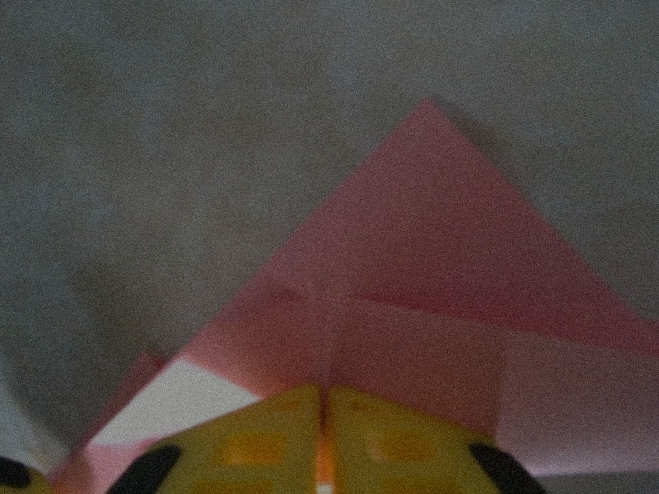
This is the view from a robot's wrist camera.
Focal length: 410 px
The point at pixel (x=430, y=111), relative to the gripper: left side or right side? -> Going by the photo, right.
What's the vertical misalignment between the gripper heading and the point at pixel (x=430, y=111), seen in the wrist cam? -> Just 6.3cm up.
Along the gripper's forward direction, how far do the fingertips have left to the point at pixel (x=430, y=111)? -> 1.2cm more.
